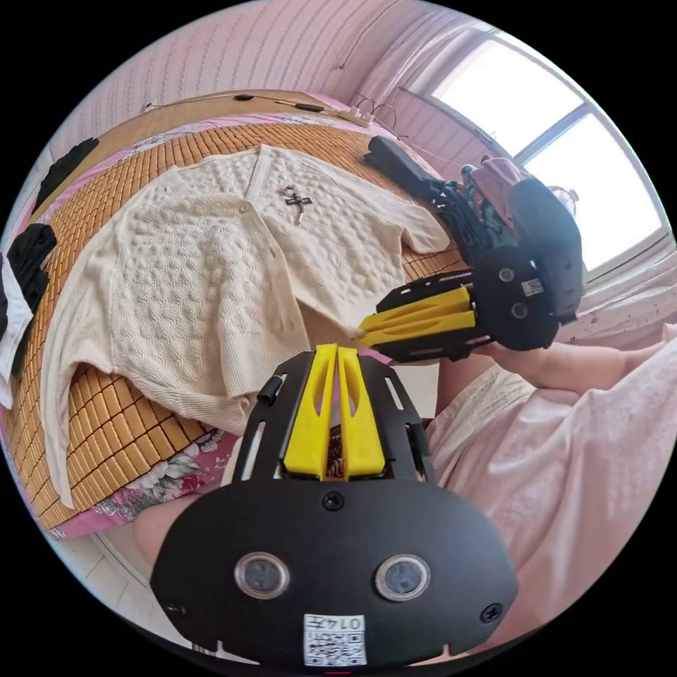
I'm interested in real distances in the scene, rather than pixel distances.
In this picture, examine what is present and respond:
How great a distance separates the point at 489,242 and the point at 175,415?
2.779 ft

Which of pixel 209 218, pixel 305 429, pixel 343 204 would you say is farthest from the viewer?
pixel 343 204

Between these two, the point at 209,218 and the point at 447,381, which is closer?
the point at 209,218

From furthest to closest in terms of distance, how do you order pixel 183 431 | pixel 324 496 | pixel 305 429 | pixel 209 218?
pixel 209 218, pixel 183 431, pixel 305 429, pixel 324 496

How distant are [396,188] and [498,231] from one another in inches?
14.20

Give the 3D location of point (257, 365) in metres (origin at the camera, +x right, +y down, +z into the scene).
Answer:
(-0.105, 0.025, 0.231)

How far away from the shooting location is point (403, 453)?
0.063 meters

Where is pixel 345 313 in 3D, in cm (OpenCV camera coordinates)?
(0.5, -4.8, 29.9)

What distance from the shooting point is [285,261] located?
277 millimetres

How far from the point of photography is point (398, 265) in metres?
0.369

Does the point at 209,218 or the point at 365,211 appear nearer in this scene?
the point at 209,218

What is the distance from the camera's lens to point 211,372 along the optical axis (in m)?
0.210

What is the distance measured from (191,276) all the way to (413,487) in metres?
0.324

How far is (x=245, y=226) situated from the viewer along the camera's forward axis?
0.271 meters

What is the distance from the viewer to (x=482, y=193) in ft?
1.340

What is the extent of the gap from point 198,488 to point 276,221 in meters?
0.433

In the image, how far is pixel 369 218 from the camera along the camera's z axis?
1.238ft

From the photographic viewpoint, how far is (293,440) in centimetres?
6.7

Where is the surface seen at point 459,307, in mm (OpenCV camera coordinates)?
(81, -26, 122)

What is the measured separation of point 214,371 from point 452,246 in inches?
27.52

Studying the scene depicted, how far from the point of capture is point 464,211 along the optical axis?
1.611 feet

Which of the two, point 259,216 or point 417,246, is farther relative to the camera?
point 417,246

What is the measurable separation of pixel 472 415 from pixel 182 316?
472 millimetres
